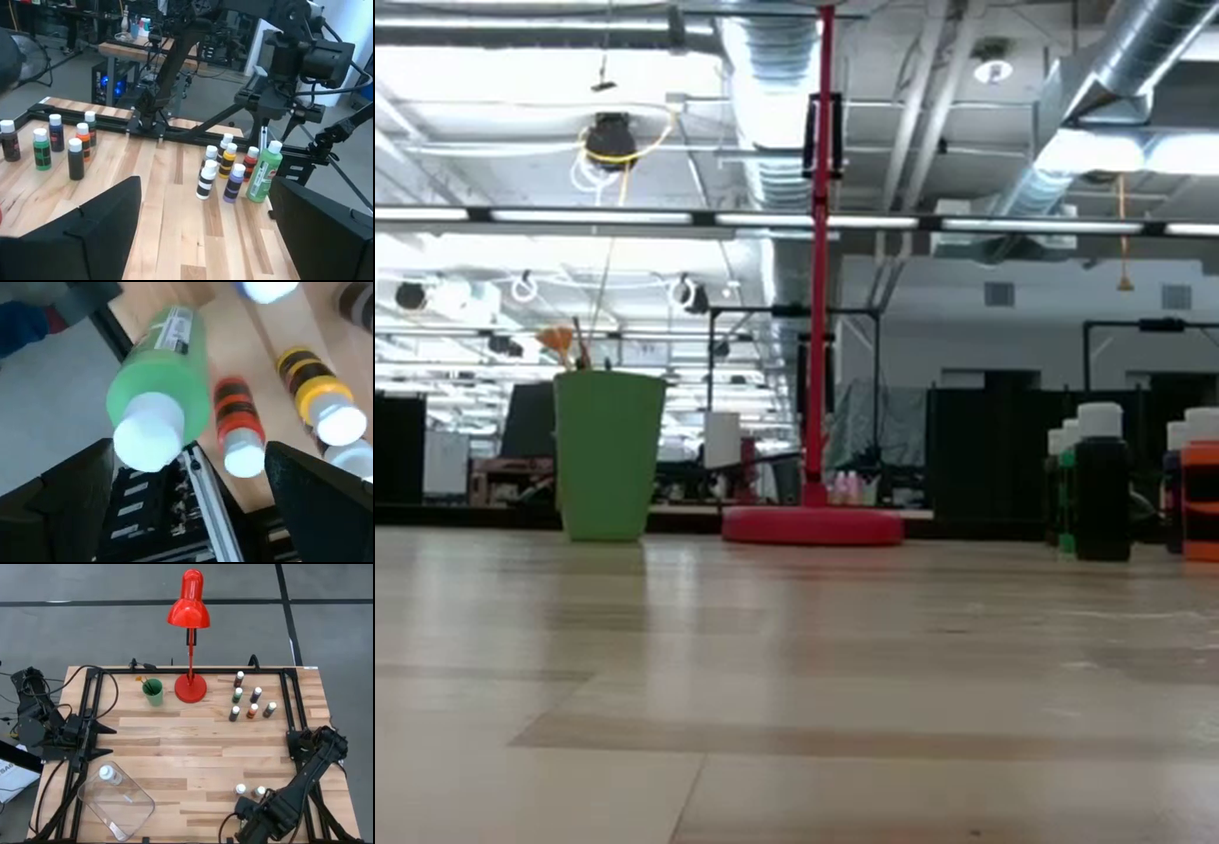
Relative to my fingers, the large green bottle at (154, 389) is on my left.
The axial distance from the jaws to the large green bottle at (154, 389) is three centimetres.
